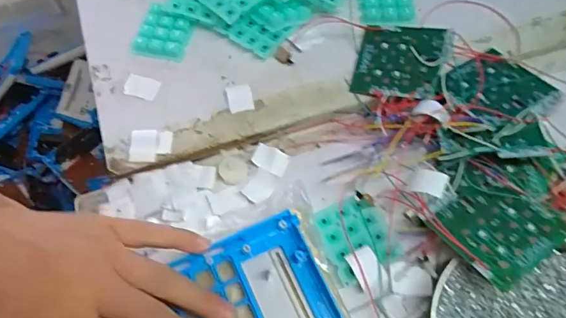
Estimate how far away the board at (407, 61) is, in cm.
36.1
